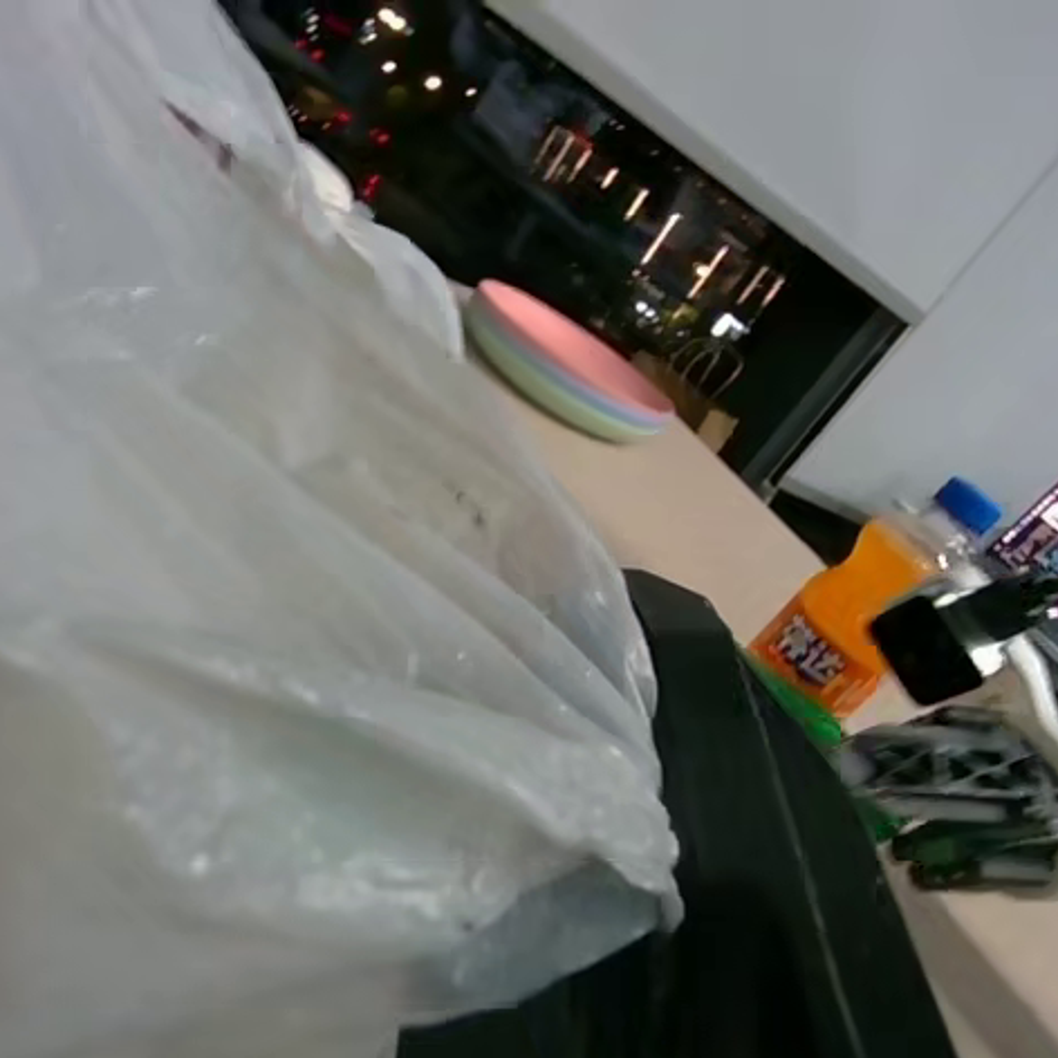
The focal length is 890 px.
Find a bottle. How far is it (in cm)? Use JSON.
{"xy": [819, 648], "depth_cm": 44.4}
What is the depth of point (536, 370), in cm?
66.4
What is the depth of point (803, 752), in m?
0.06
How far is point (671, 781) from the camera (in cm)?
6.2
